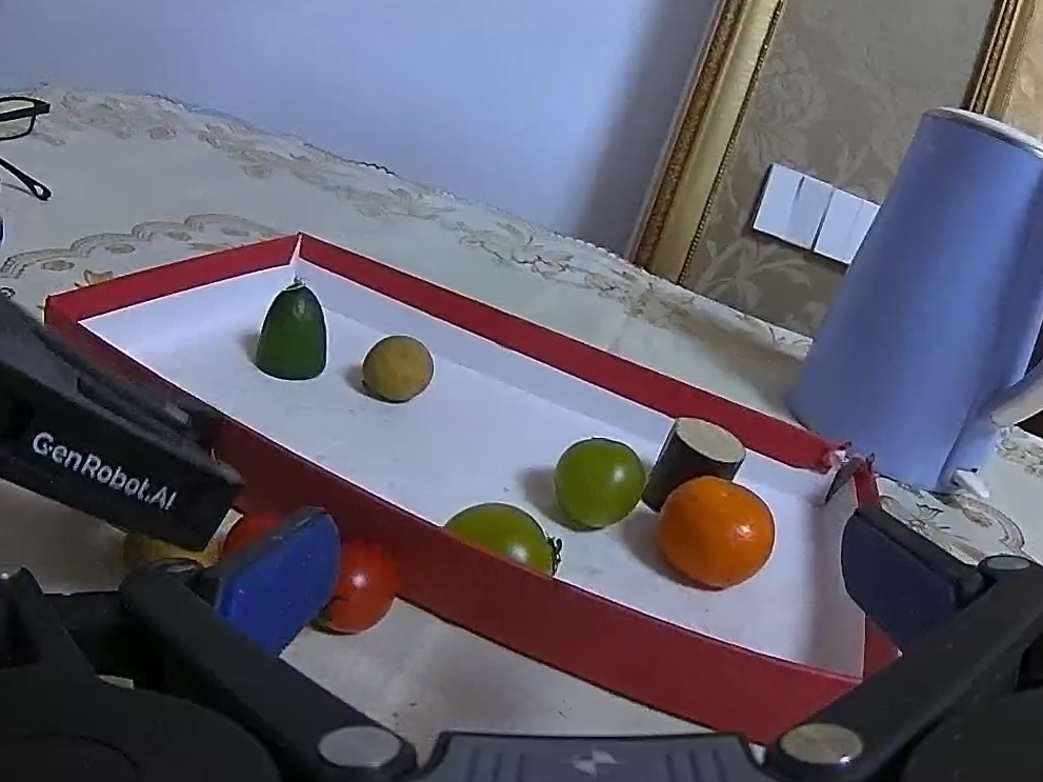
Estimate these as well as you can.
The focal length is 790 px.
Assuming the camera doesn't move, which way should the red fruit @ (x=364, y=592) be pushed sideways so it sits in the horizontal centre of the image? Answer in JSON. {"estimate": "right"}
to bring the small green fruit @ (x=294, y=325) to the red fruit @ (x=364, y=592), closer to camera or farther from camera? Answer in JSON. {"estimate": "closer"}
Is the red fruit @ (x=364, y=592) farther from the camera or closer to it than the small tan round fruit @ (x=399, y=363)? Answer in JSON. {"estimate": "closer"}
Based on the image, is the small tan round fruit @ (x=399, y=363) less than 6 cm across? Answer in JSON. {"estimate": true}
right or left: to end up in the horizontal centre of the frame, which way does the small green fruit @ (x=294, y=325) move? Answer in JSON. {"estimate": "right"}
